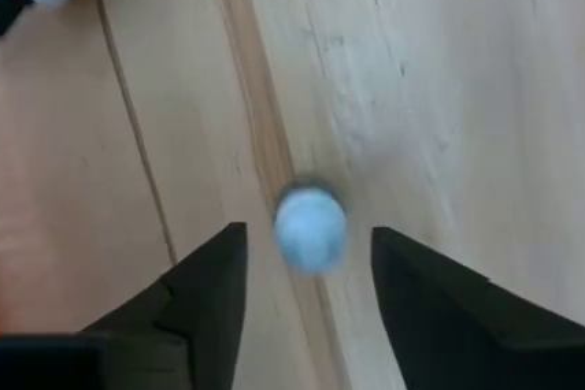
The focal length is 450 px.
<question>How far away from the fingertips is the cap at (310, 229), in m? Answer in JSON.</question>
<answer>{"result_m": 0.019}</answer>
